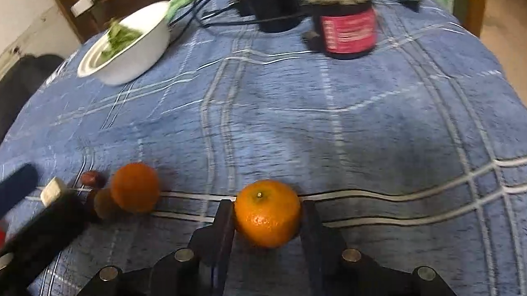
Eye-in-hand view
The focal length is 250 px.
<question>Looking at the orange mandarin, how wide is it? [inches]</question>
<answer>1.1</answer>
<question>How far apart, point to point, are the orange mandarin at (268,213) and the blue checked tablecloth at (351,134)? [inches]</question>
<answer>3.0</answer>
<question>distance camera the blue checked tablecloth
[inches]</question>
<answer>5.8</answer>
